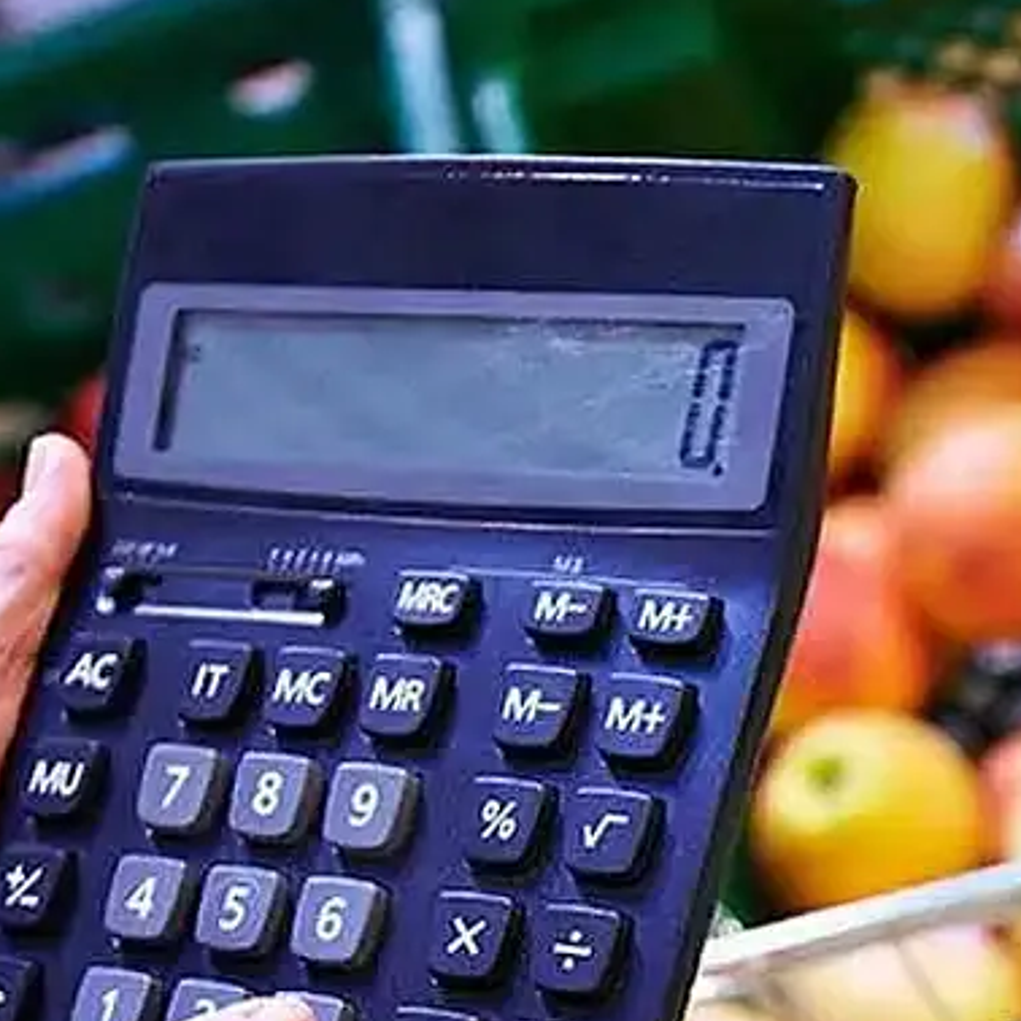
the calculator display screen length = 10.2 centimetres.
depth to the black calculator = 75.3 centimetres.
